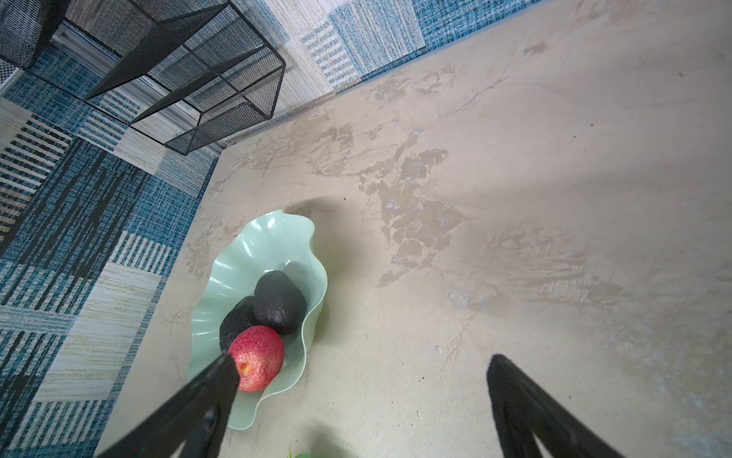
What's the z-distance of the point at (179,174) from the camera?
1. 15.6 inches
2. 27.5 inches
2
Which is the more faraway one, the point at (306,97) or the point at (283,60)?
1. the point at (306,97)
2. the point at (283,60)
1
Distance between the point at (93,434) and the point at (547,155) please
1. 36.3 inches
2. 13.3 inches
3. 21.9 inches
1
